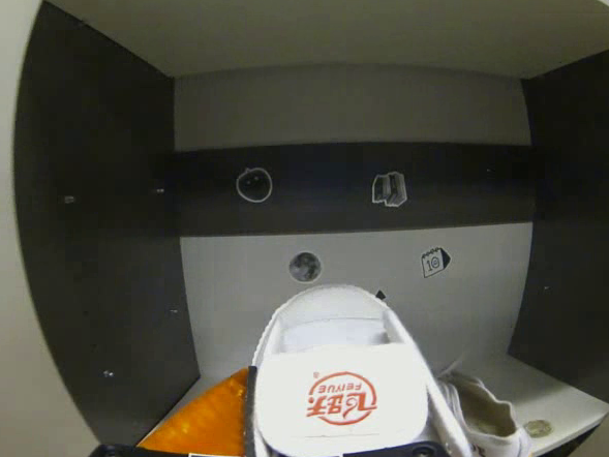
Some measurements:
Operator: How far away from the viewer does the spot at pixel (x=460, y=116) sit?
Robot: About 36 cm
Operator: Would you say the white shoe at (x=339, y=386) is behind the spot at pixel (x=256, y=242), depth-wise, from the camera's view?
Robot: No
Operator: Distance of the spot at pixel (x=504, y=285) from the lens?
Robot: About 40 cm
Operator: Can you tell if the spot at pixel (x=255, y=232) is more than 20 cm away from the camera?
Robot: Yes
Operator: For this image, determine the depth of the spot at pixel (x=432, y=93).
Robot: About 36 cm
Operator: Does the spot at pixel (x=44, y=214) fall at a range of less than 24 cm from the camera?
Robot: Yes
